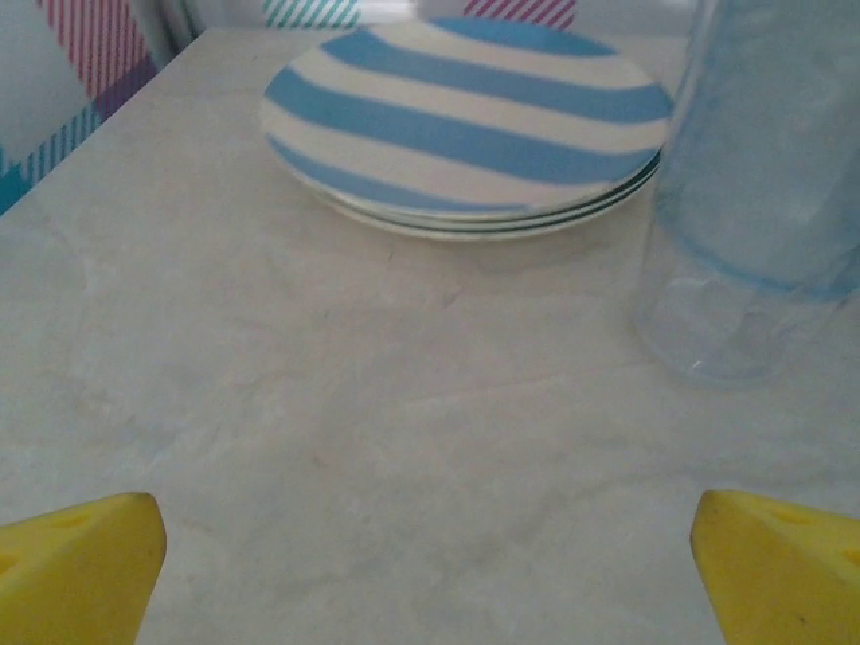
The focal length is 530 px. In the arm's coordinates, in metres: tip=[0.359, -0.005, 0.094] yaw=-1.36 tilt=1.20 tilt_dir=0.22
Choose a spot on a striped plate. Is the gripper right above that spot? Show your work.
Striped plate: at (452, 117)
Where the gripper would land: (433, 631)
Error right in the picture ≈ 0.014 m
Error up in the picture ≈ 0.219 m
Picture right, in the arm's axes = (cos(yaw), sin(yaw)) = (cos(-1.36), sin(-1.36)) = (0.209, -0.978)
Picture up, in the arm's axes = (-sin(yaw), cos(yaw)) = (0.978, 0.209)
Move = error right × picture right + error up × picture up = 0.014 × (0.209, -0.978) + 0.219 × (0.978, 0.209) = (0.217, 0.032) m
Target = tip + move = (0.359, -0.005) + (0.217, 0.032) = (0.576, 0.027) m
Length of the move = √(0.217² + 0.032²) = 0.219 m
Lined up (within 0.02 m)? 0.219 ≥ 0.02, so no
